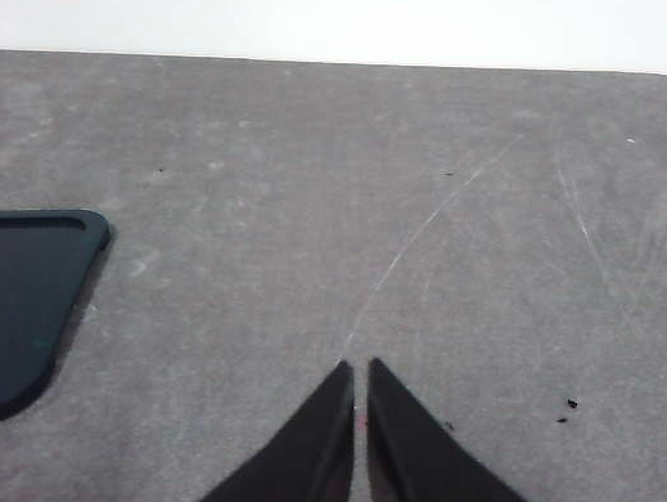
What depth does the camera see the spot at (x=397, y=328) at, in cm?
Depth: 31.1 centimeters.

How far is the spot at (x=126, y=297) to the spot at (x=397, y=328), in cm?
14.8 centimeters

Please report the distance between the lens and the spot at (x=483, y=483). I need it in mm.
I'd say 76 millimeters.

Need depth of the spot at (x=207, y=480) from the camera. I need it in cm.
I'd estimate 23.3 centimeters.

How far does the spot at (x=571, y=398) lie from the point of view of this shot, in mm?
The camera is 276 millimeters from the spot at (x=571, y=398).

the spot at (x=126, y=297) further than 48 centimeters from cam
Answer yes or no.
no

